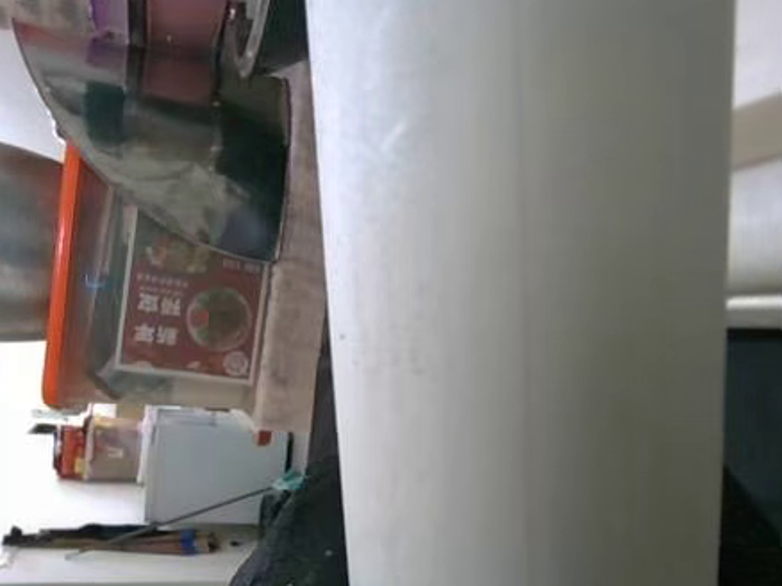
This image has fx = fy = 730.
The red printed poster @ (x=193, y=297) has a width of 17 cm.
Relative to the camera, the red printed poster @ (x=193, y=297) sits at a depth of 95 cm.
